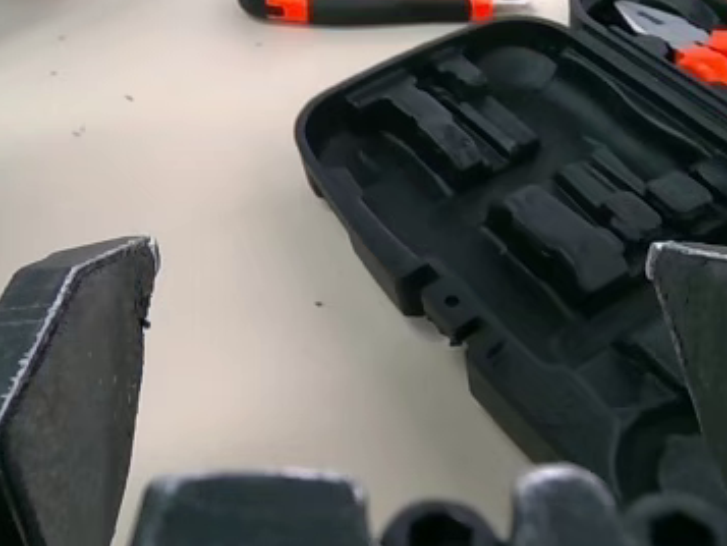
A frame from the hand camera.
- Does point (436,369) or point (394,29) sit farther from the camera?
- point (394,29)
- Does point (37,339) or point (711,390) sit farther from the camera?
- point (711,390)
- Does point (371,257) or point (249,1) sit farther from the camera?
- point (249,1)
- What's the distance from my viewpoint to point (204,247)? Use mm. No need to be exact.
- 320 mm
